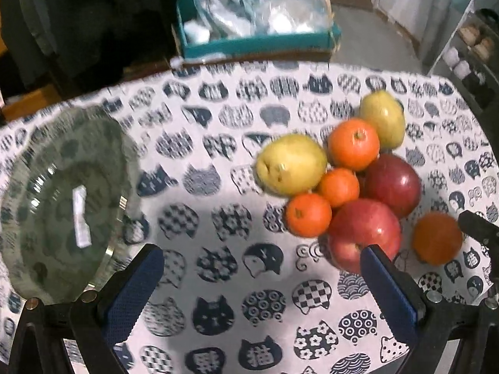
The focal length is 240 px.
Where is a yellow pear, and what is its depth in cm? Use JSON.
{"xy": [291, 164], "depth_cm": 20.9}
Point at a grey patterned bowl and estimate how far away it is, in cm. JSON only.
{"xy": [65, 166], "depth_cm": 25.0}
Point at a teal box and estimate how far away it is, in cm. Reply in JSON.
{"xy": [263, 43], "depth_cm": 42.1}
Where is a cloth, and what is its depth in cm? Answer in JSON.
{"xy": [248, 318], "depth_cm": 19.0}
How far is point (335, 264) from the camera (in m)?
0.23
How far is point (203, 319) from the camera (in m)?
0.17
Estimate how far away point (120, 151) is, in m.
0.23
